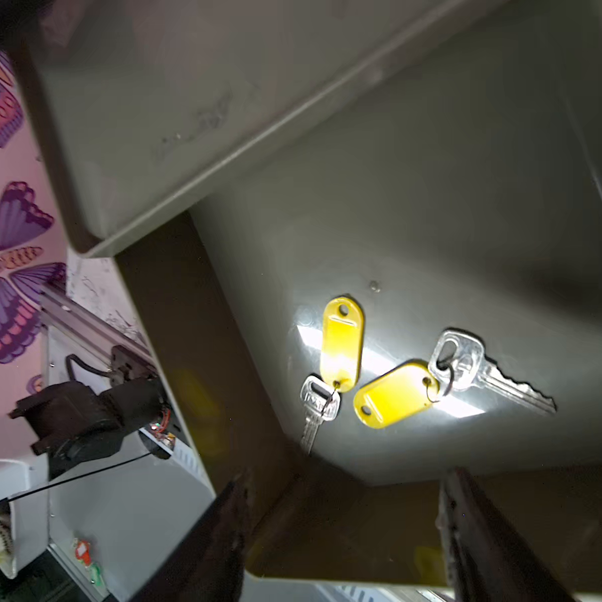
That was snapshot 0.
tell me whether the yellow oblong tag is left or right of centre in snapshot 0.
right
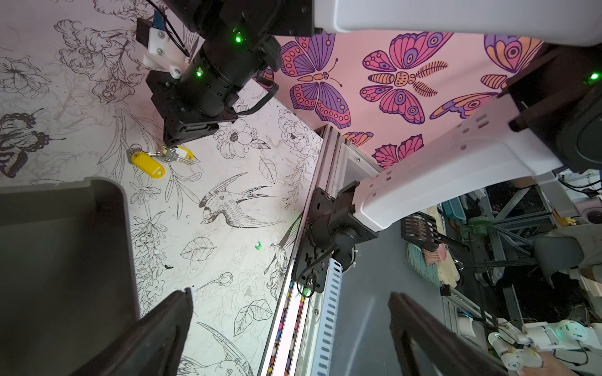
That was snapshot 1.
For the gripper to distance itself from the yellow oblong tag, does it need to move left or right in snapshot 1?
right
